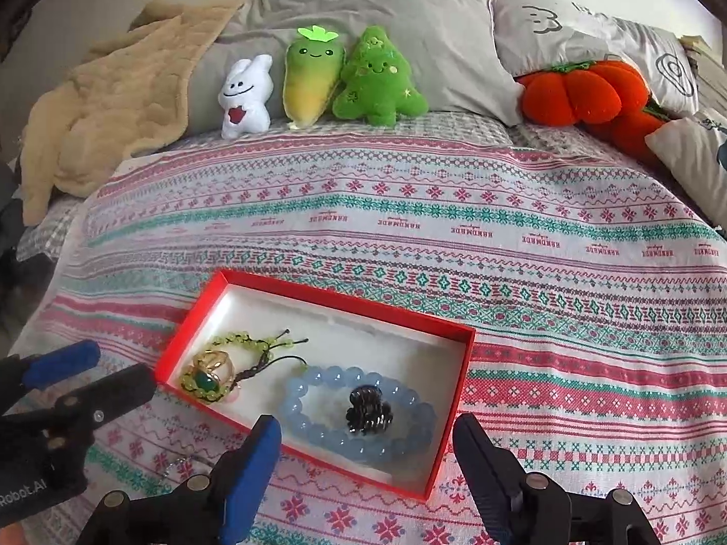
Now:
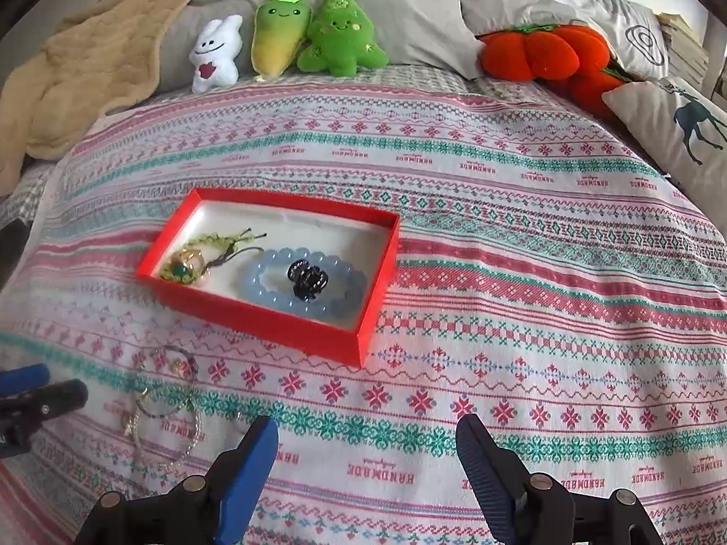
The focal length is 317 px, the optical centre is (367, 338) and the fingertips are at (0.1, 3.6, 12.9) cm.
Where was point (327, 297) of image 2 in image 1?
[388, 436]
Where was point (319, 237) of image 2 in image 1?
[373, 349]
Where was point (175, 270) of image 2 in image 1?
[198, 380]
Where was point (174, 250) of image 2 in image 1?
[198, 348]
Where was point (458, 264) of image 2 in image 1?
[531, 374]
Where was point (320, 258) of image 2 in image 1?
[377, 382]
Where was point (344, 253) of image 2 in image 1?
[405, 373]
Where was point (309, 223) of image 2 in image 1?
[360, 328]
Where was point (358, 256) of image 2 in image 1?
[423, 378]
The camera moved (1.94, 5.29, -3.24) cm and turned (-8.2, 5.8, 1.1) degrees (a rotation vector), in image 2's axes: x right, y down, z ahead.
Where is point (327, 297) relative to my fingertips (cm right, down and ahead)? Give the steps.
Same point in image 1: (388, 436)
Lens distortion: small
Corrected for the turn = (388, 436) rotated by (8.2, -5.8, -1.1) degrees = (357, 388)
Disparity in y = 388 - 297 = 91 px
Pixels from centre = 388 - 338 = 50 px
Depth = (focal length · move down - pixels from centre · move ahead) / disparity = (317 · 5.29 - 50 · (-3.24)) / 91 = (1676.93 - (-162)) / 91 = 1838.93 / 91 = 20.2 cm
Right of the camera = (x - centre x) · depth / focal length = (327 - 367) · 20.2 / 317 = -2.5 cm
Down from the camera = (y - centre y) · depth / focal length = (297 - 338) · 20.2 / 317 = -2.6 cm
Offset = (right, down, depth) - fingertips = (-2.5, -2.6, 20.2) - (0.1, 3.6, 12.9) = (-2.6, -6.2, 7.3) cm
Between the fingers? no
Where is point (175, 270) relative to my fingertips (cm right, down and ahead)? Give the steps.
Same point in image 1: (198, 380)
Lens distortion: too large to triangulate
Estimated depth ≈ 19.5 cm
Right of the camera ≈ -13.9 cm
Down from the camera ≈ -4.9 cm
Offset = (right, down, depth) - fingertips = (-13.9, -4.9, 19.5) - (0.1, 3.6, 12.9) = (-14.0, -8.5, 6.6) cm
Between the fingers? no
